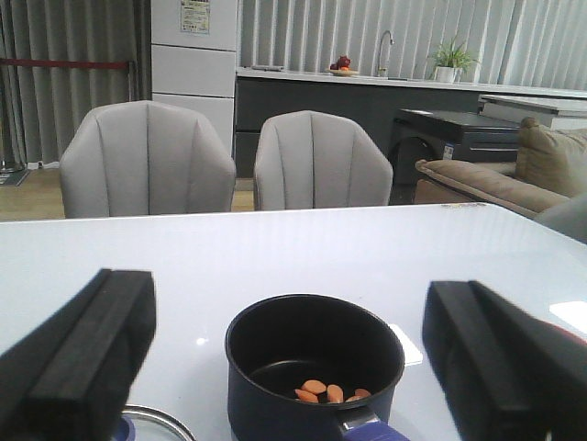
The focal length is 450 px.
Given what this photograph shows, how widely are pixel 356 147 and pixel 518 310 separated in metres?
1.457

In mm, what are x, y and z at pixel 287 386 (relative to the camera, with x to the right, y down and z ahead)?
(-7, 202, 490)

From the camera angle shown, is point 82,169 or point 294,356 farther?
point 82,169

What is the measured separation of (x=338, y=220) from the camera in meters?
0.996

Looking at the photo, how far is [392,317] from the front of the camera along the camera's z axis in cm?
64.3

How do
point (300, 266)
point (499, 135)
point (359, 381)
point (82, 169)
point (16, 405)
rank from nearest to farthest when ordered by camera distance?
point (16, 405) < point (359, 381) < point (300, 266) < point (82, 169) < point (499, 135)

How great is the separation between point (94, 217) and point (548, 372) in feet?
4.438

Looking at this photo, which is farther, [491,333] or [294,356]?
[294,356]

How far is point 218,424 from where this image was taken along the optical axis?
0.433 metres

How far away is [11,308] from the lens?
0.591 meters

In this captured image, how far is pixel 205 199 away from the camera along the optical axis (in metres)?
1.380

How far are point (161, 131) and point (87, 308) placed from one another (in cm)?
136.9

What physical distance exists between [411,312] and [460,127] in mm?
1651

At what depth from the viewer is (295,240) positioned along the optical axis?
0.875 metres

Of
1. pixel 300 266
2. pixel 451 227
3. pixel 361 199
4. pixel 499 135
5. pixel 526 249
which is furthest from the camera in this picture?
pixel 499 135

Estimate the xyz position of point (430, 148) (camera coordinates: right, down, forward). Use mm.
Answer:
(688, -260, 2275)

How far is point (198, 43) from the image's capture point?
3.096m

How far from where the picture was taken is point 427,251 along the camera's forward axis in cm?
87.3

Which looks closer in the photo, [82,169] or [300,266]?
[300,266]

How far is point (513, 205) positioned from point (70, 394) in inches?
68.34

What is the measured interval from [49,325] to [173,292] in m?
0.602

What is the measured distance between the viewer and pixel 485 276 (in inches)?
31.26

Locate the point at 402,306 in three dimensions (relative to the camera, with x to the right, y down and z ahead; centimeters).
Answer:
(16.2, 15.9, 67.6)
